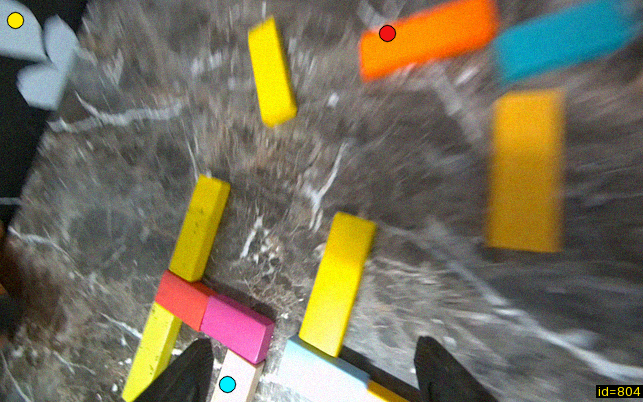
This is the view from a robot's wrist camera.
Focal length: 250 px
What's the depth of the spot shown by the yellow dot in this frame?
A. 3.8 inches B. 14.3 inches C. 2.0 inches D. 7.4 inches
B
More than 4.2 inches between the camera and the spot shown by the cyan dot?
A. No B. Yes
B
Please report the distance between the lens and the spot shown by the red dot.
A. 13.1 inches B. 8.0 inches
B
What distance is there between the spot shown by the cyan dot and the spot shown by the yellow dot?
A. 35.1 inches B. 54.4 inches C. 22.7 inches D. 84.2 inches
C
